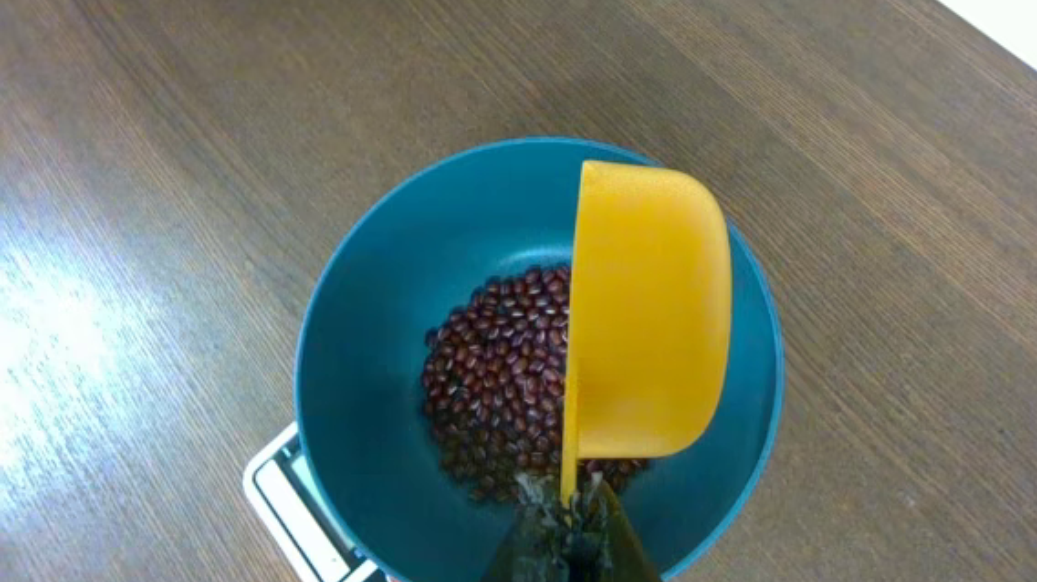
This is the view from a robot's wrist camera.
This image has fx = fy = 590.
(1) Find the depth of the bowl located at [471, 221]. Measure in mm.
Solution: 258 millimetres
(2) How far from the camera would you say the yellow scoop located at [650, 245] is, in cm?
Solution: 11 centimetres
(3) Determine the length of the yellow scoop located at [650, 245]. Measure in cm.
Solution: 6 centimetres
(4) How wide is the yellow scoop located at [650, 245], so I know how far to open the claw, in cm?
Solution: 3 centimetres
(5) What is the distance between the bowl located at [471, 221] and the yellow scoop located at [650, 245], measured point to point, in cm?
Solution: 16 centimetres
